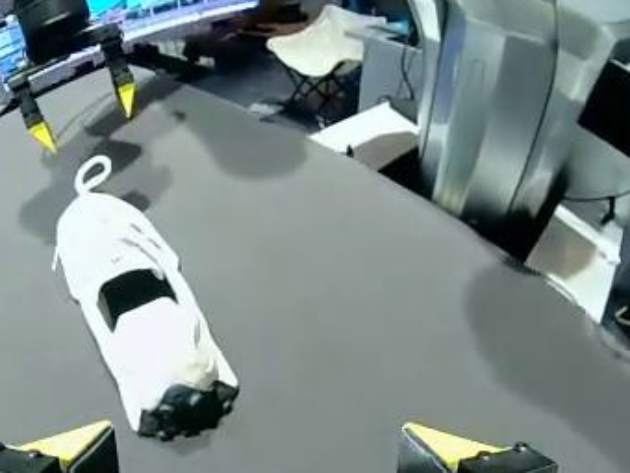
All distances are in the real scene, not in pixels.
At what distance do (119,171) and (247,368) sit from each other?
0.374 meters

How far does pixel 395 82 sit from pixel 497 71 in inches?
26.18

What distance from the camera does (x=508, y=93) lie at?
0.602 metres

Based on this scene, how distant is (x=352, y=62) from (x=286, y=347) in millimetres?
1854

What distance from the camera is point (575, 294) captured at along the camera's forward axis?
66.8 cm

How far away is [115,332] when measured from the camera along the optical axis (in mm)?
214

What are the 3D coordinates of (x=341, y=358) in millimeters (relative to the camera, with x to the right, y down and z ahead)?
(24, 102, 319)

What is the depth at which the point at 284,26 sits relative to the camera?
366.5 centimetres

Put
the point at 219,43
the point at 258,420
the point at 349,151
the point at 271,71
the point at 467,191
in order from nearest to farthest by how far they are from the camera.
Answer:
the point at 258,420
the point at 467,191
the point at 349,151
the point at 271,71
the point at 219,43

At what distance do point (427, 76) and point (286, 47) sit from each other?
1.483 m

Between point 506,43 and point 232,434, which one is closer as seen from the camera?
point 232,434

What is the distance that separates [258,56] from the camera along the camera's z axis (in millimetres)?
3179

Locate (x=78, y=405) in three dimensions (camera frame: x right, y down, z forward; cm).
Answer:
(-19.9, 13.8, 26.6)

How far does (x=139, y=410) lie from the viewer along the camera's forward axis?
0.244 m

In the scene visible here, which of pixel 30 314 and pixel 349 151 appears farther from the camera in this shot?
pixel 349 151

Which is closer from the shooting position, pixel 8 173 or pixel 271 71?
pixel 8 173

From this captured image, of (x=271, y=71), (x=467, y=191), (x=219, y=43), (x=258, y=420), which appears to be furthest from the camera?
(x=219, y=43)

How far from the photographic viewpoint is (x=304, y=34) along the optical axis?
209.0 cm

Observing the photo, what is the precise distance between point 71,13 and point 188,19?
2501 millimetres

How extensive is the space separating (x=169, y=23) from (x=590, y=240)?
8.553 feet

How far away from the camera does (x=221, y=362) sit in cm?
29.3

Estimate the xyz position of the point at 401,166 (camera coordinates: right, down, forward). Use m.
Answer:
(0.221, -0.183, 0.984)

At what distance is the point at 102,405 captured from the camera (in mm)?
269
